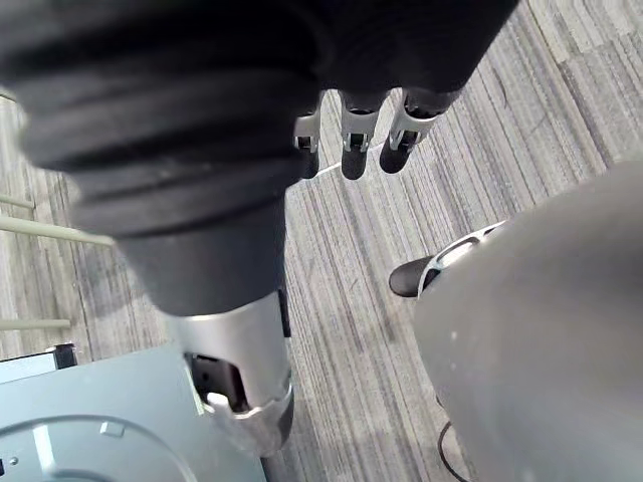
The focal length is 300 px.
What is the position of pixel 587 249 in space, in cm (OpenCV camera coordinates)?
(6.2, 0.0, 6.8)

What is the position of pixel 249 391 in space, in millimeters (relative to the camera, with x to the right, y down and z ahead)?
(-14, 31, 68)

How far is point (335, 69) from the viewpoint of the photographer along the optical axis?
0.219 feet

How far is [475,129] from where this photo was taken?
0.574 meters

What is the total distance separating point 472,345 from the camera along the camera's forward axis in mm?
86

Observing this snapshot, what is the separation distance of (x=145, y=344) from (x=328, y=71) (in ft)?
2.928

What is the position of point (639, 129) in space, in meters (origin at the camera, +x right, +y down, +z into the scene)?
(0.538, -0.201, 0.487)

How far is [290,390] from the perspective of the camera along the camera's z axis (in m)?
0.078

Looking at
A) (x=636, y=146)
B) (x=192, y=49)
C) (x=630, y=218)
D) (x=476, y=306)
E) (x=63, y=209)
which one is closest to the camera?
(x=192, y=49)

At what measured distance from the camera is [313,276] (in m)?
0.656

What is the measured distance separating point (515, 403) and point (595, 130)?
2.084 ft

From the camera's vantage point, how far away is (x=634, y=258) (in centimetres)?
6.1

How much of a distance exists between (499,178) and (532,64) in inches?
8.33

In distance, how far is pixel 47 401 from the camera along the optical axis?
1.187 ft

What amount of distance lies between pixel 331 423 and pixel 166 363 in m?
0.342

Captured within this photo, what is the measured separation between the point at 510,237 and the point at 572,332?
3.6 centimetres

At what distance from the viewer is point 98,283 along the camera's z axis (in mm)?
859

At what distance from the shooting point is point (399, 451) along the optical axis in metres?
0.573

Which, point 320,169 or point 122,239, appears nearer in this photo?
point 122,239

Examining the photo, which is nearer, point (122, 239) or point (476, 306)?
point (122, 239)

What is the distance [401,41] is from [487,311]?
0.070 metres

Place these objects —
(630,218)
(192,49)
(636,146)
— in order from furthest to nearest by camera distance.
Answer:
(636,146) → (630,218) → (192,49)

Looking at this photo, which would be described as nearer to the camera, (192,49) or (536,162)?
(192,49)
